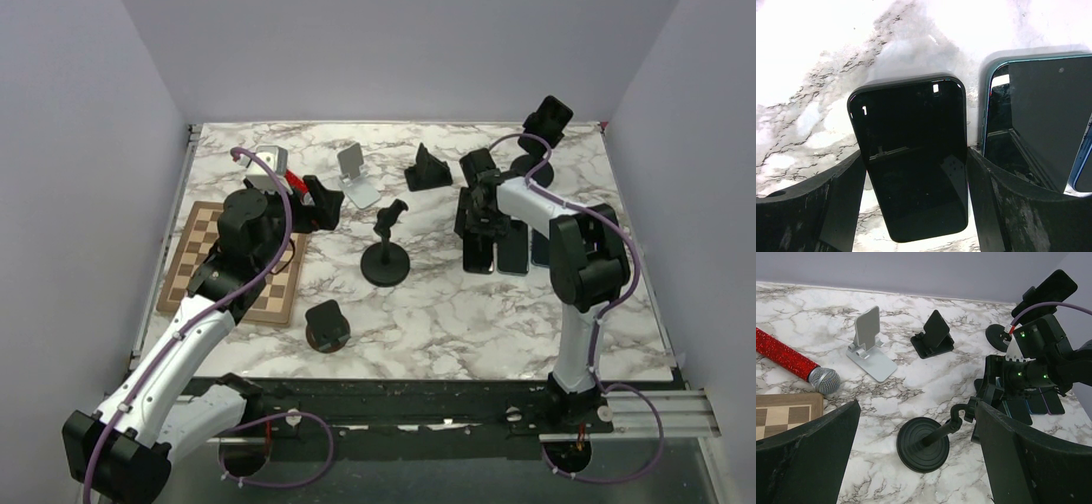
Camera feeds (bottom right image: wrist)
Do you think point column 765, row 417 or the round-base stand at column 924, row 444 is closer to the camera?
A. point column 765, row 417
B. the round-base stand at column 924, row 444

A.

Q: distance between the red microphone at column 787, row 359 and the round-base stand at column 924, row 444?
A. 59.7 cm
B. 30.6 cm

B.

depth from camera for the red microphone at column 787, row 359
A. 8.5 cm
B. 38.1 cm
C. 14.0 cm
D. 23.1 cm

B.

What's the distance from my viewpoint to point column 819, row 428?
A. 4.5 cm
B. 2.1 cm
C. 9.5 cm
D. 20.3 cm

C.

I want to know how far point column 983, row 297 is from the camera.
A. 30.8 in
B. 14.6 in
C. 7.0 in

A.

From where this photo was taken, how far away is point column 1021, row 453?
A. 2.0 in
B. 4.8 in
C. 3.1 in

C.

